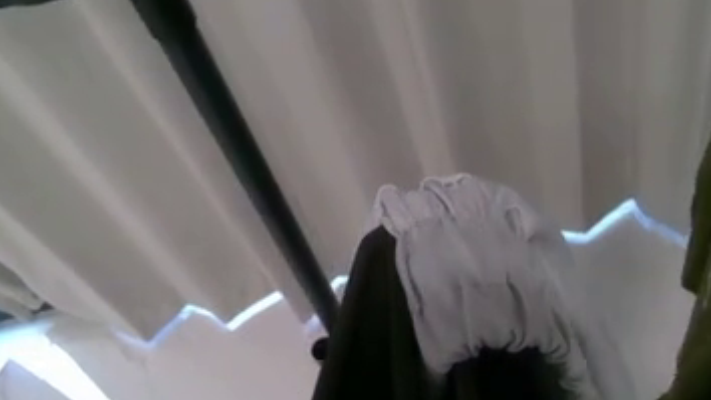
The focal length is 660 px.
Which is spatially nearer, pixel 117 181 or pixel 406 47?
pixel 406 47

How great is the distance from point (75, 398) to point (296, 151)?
83.0 cm

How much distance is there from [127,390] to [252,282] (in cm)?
38.8

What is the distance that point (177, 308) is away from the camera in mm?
1543

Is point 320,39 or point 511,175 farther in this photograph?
point 511,175

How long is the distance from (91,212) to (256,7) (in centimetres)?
56.5

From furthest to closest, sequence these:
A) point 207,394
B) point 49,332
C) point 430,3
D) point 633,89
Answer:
point 49,332
point 207,394
point 633,89
point 430,3

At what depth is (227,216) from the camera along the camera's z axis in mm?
1229

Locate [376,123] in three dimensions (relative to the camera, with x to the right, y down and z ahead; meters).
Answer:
(0.037, -0.130, 1.154)

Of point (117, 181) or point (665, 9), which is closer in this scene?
point (665, 9)

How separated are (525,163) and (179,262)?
2.431ft

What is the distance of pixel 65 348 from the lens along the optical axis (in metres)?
1.595

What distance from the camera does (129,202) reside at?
1248 millimetres

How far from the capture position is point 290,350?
1.426 metres

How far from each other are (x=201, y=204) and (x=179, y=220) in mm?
69

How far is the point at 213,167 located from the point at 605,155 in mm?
733

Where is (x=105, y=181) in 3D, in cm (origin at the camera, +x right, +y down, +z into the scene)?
(-45.8, -3.1, 120.3)

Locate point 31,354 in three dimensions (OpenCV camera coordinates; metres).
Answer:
(-0.815, 0.390, 1.608)

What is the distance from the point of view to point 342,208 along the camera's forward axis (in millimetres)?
1316

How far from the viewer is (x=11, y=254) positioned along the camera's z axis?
136.5 cm

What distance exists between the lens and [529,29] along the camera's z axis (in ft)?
3.420

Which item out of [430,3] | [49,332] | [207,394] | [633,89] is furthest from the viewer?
[49,332]

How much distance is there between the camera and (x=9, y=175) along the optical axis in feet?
3.812
